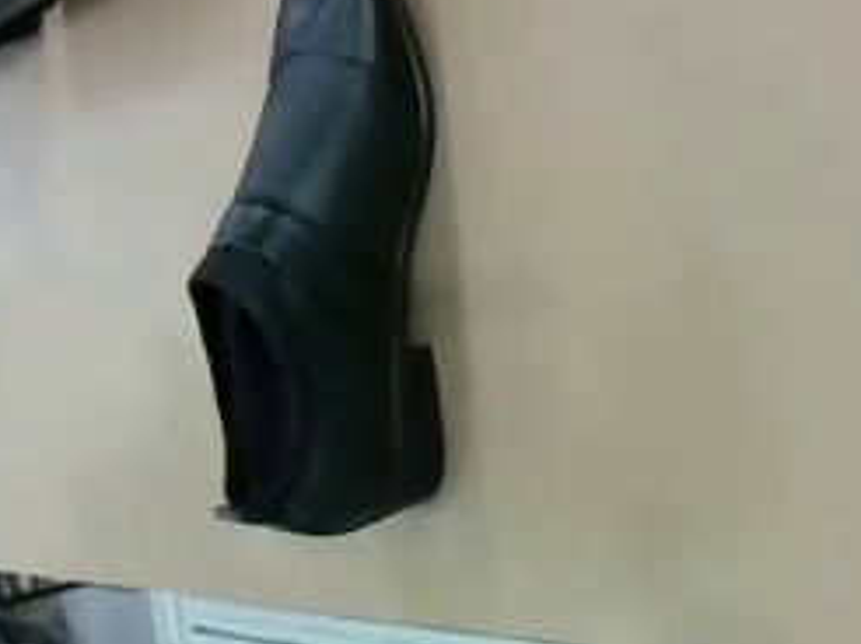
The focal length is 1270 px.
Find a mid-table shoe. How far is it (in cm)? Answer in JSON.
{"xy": [323, 239], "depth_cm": 50.6}
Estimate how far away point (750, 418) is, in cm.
45.6
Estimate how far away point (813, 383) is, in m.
0.436
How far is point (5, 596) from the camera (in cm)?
301.0
